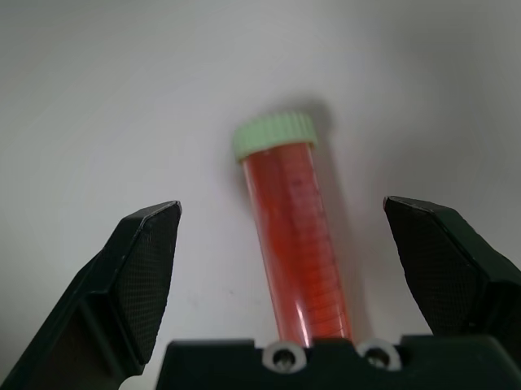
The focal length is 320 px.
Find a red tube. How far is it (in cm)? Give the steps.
Position in the image: (296, 236)
Edges: (258, 236), (327, 223)
Apparent size = sqrt((327 - 258)**2 + (236 - 223)**2) = 70 px
True size ~ 2.6 cm
Distance = focal length * true size / apparent size = 320 * 2.6 / 70 = 11.9 cm
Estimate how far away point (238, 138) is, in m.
0.124
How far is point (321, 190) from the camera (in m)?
0.135
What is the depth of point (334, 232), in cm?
13.2
